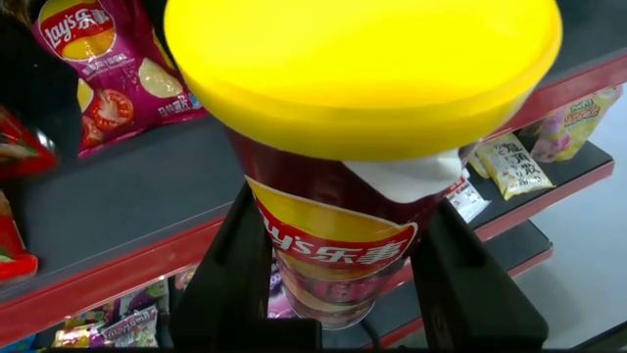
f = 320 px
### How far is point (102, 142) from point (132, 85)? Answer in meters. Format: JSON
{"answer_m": 0.086}

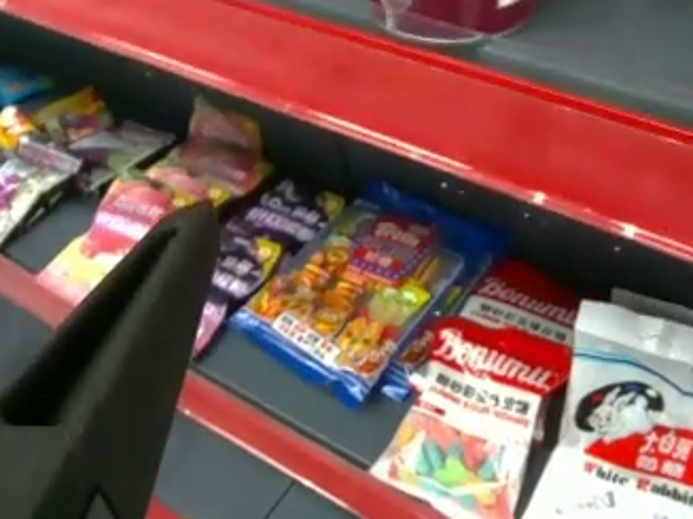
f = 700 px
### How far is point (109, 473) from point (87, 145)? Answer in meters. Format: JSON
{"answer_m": 0.940}

